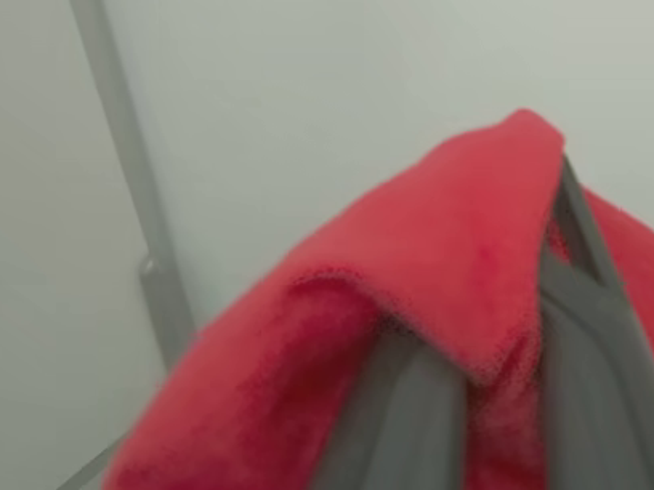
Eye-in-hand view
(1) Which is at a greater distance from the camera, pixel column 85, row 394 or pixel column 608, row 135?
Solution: Pixel column 85, row 394.
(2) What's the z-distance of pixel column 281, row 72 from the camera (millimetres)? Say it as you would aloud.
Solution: Seven hundred eight millimetres.
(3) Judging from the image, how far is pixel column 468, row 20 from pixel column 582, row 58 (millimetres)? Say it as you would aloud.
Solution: Ninety-three millimetres.
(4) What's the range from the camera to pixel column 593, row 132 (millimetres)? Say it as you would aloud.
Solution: Five hundred fifty-five millimetres.
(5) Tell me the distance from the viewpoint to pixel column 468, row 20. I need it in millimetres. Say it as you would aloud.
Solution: Five hundred seventy-one millimetres.
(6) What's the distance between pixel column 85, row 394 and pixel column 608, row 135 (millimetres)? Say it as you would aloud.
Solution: Five hundred eighty-five millimetres.
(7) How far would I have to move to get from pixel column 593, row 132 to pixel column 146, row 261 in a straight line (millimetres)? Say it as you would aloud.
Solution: Five hundred seventeen millimetres.
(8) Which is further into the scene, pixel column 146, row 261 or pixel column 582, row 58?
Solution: Pixel column 146, row 261.
